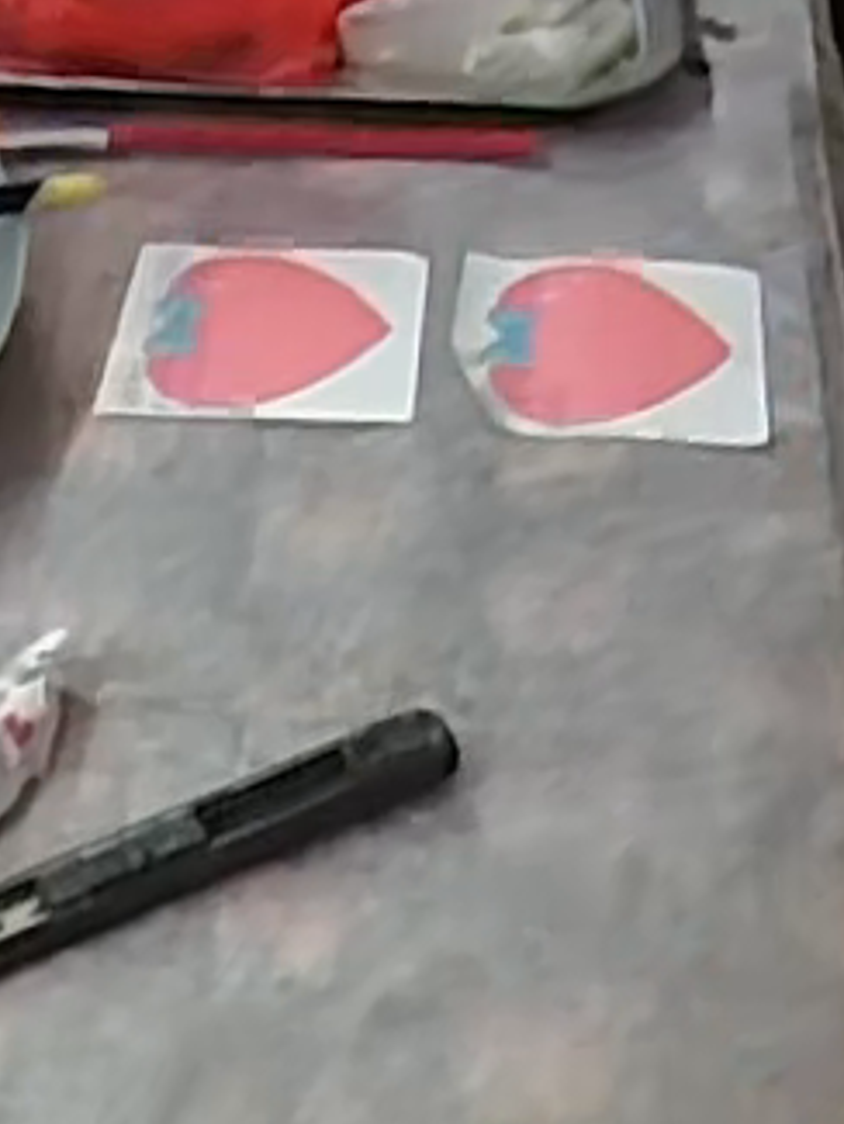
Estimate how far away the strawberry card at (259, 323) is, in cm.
52.9
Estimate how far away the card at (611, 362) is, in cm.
52.5
